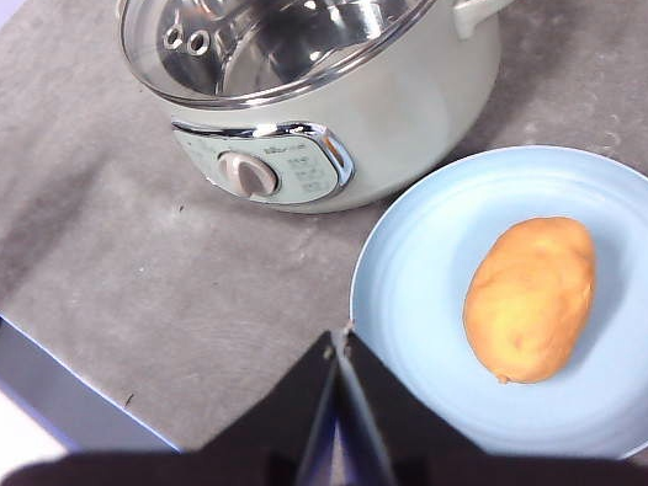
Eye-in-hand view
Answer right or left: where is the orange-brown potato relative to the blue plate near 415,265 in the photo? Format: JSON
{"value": "right"}
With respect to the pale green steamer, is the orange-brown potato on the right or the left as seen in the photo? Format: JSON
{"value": "right"}
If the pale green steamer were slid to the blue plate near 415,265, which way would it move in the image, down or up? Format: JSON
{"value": "down"}
